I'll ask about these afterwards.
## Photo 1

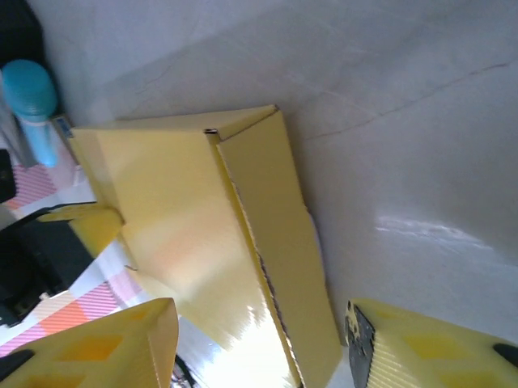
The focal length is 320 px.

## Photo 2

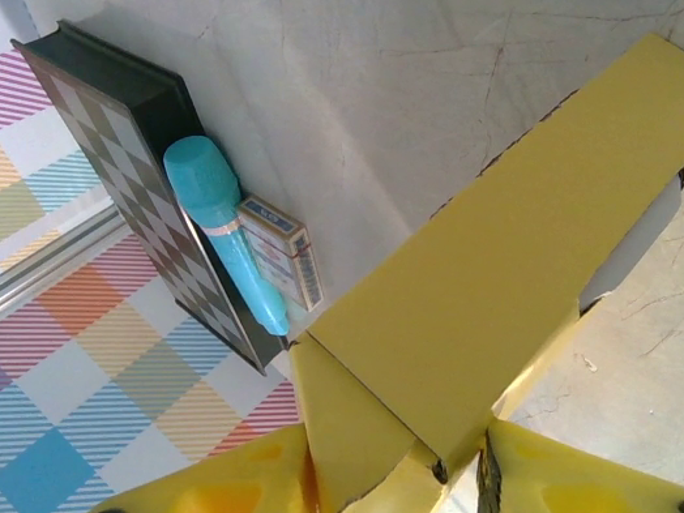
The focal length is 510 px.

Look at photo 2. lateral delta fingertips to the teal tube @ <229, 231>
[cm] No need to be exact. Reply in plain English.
It comes to 13 cm left.
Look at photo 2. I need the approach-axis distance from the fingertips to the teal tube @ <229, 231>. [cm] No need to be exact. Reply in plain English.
Estimated 30 cm.
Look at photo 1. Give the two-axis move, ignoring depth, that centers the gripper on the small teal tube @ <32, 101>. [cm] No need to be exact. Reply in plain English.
Adjust 22 cm left and 2 cm up.
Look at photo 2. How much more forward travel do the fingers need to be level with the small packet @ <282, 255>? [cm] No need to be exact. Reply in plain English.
Approx. 28 cm.
